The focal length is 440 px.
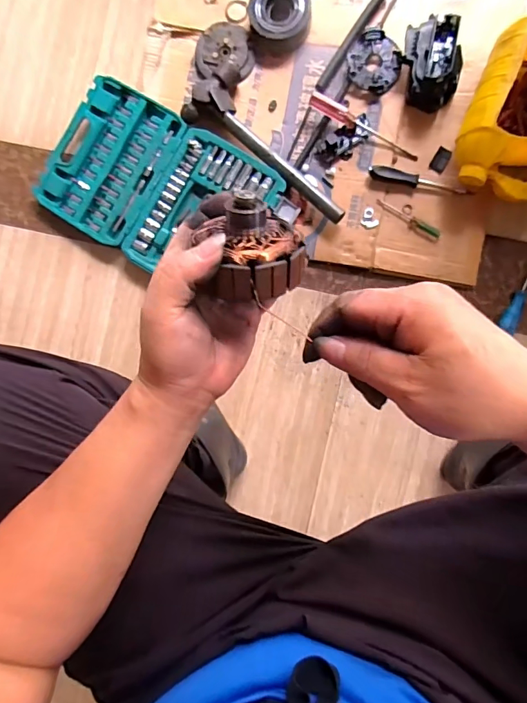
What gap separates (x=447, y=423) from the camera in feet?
0.699

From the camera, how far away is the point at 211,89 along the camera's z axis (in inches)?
28.97

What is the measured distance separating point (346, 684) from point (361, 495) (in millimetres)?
439

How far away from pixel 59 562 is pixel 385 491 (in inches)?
22.61

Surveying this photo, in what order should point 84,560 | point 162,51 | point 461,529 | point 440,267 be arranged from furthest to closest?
point 162,51, point 440,267, point 461,529, point 84,560

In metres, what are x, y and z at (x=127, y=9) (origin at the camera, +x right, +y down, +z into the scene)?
(-0.249, -0.631, 0.833)

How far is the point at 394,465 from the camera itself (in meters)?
0.737

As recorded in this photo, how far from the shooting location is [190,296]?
267mm

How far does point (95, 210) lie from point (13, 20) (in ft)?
1.438

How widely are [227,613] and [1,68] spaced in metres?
1.027

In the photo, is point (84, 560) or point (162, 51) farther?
point (162, 51)

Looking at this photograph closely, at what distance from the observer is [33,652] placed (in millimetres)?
272

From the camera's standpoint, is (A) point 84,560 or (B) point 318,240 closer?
(A) point 84,560

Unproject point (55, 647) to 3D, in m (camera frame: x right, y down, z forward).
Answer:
(-0.133, 0.190, 0.284)

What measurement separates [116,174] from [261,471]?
1.901 ft

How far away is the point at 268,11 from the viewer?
751 millimetres

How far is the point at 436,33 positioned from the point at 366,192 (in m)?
0.247

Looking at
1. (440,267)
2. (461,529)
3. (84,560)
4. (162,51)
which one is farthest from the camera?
(162,51)

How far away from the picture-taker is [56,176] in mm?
813

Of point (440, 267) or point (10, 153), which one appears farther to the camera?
point (10, 153)

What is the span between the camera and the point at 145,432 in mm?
290

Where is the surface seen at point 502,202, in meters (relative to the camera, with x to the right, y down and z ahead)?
(0.386, -0.240, 0.700)

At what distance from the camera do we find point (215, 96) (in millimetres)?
733
